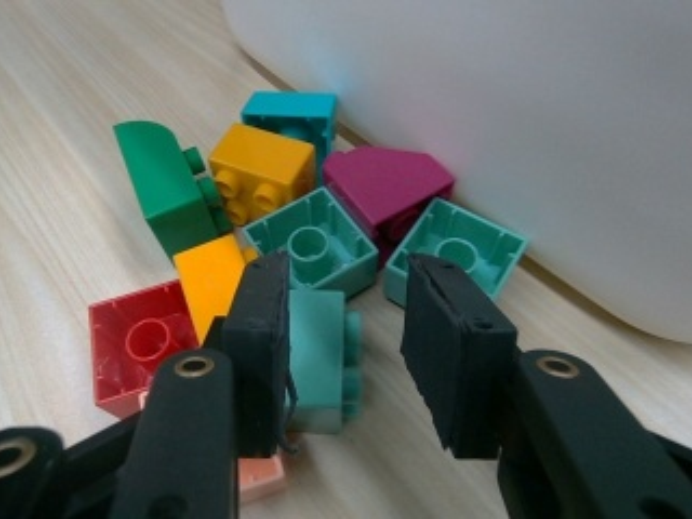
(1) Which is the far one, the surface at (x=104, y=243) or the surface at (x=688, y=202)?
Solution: The surface at (x=104, y=243) is farther.
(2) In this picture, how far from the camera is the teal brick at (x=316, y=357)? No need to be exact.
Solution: About 4 in.
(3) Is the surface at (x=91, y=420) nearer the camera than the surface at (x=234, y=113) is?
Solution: yes
